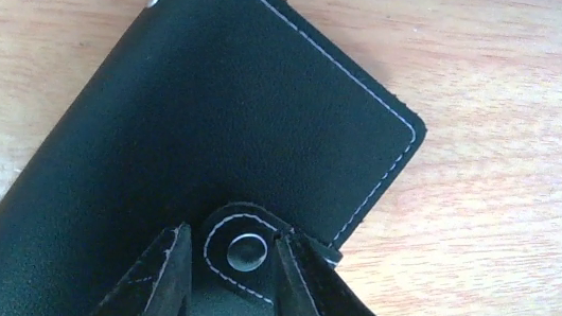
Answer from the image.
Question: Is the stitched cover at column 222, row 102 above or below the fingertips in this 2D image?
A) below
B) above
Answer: B

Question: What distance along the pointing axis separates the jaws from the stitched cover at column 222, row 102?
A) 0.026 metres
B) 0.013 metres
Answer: B

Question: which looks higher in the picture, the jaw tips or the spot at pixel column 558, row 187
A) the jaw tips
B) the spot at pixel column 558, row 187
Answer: B

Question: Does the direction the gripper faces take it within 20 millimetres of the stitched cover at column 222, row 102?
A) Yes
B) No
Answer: B

